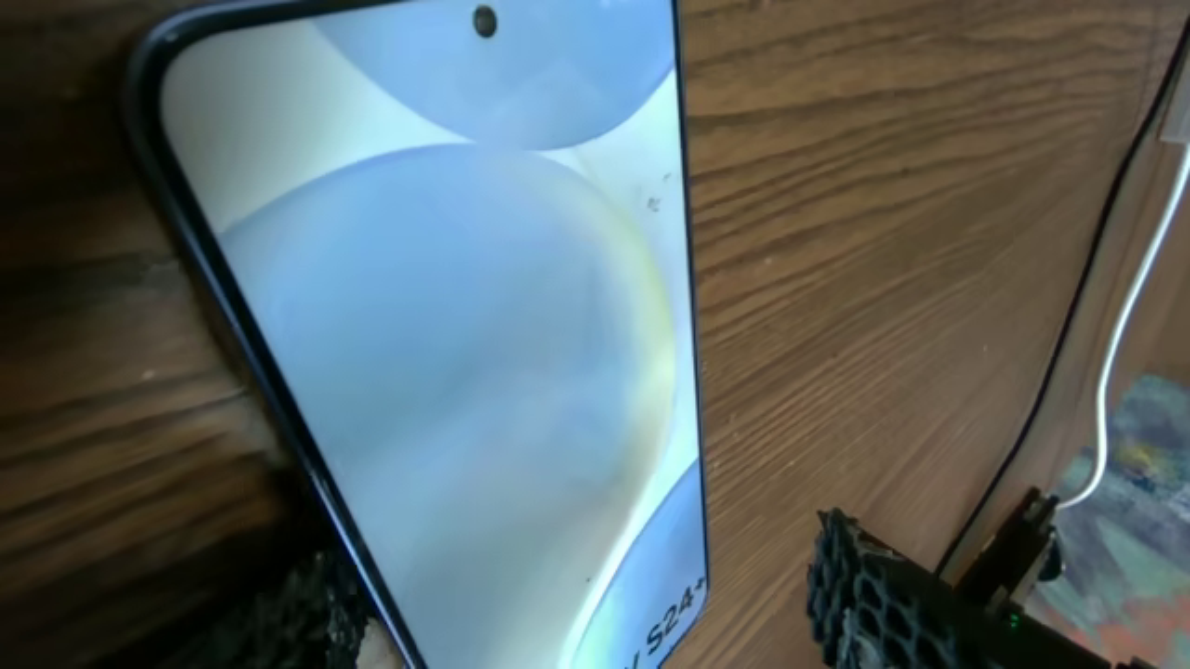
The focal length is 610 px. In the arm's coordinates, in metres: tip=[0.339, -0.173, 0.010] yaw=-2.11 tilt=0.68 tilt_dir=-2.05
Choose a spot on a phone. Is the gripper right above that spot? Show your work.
Phone: at (411, 155)
Spot straight below the gripper: (527, 490)
Error right in the picture ≈ -0.015 m
Error up in the picture ≈ 0.060 m
Picture right, in the arm's axes = (cos(yaw), sin(yaw)) = (cos(-2.11), sin(-2.11)) = (-0.513, -0.858)
Picture up, in the arm's axes = (-sin(yaw), cos(yaw)) = (0.858, -0.513)
Move = error right * picture right + error up * picture up = -0.015 * (-0.513, -0.858) + 0.060 * (0.858, -0.513) = (0.059, -0.018) m
Goal = tip + move = (0.339, -0.173) + (0.059, -0.018) = (0.398, -0.191) m
Length of the move = sqrt(0.059^2 + (-0.018)^2) = 0.062 m
Lined up (within 0.02 m)? 0.062 >= 0.02, so no
